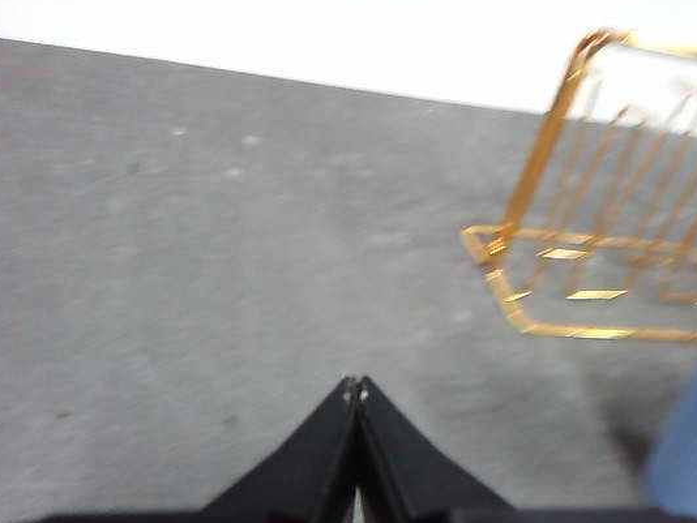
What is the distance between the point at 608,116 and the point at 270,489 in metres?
0.88

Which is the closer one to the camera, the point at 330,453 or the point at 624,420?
the point at 330,453

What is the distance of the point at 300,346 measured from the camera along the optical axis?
13.20 inches

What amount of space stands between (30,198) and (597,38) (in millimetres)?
372

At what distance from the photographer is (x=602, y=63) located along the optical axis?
793 millimetres

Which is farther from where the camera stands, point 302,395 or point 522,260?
point 522,260

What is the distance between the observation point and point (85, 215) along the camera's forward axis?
1.313 ft

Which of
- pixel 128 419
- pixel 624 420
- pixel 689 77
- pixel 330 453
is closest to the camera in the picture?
pixel 330 453

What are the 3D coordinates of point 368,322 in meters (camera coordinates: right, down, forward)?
(0.012, 0.038, 0.364)

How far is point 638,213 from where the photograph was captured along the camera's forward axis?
58.3 cm

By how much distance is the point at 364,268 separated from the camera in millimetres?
414

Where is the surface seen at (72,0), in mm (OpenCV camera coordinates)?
(-287, -271, 630)

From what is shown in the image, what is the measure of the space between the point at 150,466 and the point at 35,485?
44mm

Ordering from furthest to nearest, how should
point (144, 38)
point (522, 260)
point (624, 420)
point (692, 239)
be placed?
point (144, 38), point (692, 239), point (522, 260), point (624, 420)

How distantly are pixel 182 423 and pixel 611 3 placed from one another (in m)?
0.73

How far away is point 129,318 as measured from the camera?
327mm

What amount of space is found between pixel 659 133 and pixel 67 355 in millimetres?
739

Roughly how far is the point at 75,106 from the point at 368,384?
50.9cm

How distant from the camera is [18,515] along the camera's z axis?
0.23 meters

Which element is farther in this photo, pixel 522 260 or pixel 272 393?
pixel 522 260

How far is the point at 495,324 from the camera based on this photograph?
1.274 feet

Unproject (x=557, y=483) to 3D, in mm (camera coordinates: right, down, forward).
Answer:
(103, 109, 289)

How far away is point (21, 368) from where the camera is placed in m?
0.29
